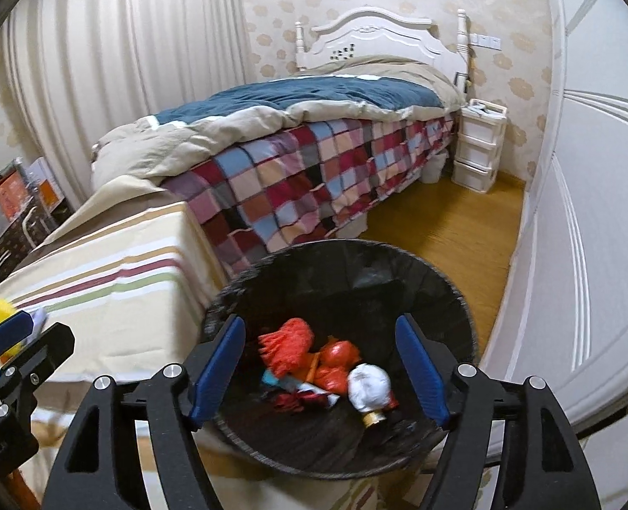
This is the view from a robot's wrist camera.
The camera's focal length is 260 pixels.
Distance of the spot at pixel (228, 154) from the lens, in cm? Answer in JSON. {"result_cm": 49.2}
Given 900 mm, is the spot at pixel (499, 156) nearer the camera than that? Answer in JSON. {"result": false}
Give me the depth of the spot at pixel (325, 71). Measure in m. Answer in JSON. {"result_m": 1.686}
